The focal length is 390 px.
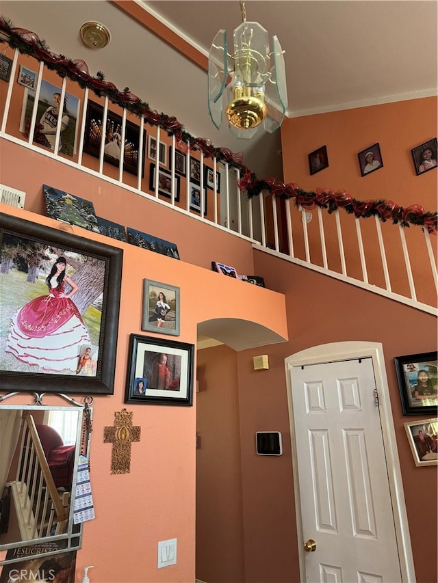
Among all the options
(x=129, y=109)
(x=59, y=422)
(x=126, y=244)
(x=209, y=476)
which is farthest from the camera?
(x=209, y=476)

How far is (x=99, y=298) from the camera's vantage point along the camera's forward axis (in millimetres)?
2209

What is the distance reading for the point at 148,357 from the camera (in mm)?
2322

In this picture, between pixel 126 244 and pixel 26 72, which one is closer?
pixel 126 244

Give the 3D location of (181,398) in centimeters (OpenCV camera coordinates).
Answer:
(-23, 66, 242)

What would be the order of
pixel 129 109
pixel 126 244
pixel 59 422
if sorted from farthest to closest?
pixel 129 109 → pixel 126 244 → pixel 59 422

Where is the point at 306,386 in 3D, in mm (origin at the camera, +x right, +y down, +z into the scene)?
(672, 727, 3010)

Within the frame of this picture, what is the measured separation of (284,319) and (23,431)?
2144 mm

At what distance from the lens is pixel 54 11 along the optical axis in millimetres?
3453

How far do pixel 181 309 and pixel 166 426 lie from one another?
2.41ft

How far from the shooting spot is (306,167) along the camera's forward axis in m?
4.57

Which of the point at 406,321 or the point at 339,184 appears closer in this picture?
the point at 406,321

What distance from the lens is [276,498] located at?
3.02m

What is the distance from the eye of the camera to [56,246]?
2125mm

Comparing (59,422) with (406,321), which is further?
(406,321)

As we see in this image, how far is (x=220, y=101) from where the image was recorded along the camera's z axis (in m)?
1.73

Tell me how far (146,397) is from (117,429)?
0.24 meters

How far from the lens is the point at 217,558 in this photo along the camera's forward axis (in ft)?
11.4

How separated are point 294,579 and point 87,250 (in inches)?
106

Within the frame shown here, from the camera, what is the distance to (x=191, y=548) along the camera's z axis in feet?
7.26

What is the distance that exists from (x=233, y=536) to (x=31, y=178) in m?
3.18

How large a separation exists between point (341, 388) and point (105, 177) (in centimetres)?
223

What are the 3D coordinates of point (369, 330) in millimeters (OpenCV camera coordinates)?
(1068, 277, 2801)
